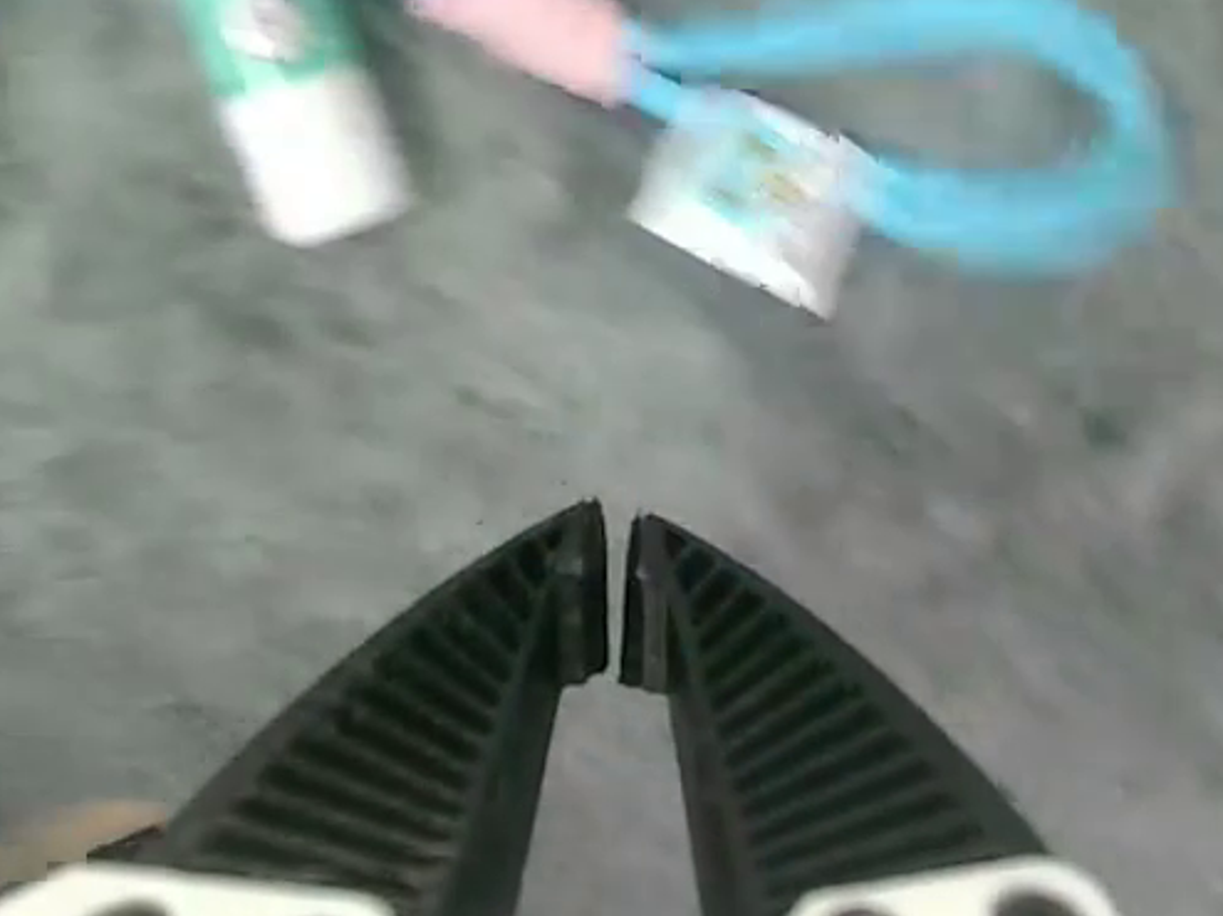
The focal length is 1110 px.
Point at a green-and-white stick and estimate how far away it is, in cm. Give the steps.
Location: (288, 97)
Edges: (206, 77), (349, 20)
Span in the image = √((349 − 206)² + (77 − 20)²) = 154 px
Actual span ≈ 2.2 cm
Depth = focal length × actual span / span in the image = 1110 × 2.2 / 154 = 15.9 cm
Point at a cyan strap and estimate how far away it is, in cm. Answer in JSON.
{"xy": [1003, 144], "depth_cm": 18.9}
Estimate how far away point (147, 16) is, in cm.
16.6
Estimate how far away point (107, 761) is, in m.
0.188
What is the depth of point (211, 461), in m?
0.180
